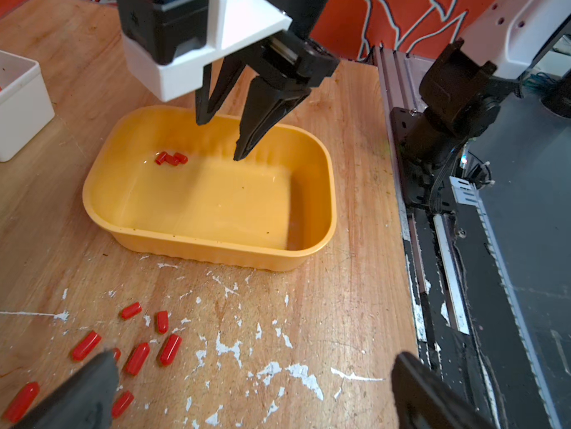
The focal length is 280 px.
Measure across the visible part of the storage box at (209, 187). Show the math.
Physical size ≈ 24.8 cm
Opposite edges: (90, 170), (335, 205)
Size in the image = √((335 - 90)² + (205 - 170)²) = 247 px
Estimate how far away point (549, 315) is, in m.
0.319
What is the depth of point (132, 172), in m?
0.352
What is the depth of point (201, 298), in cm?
28.4
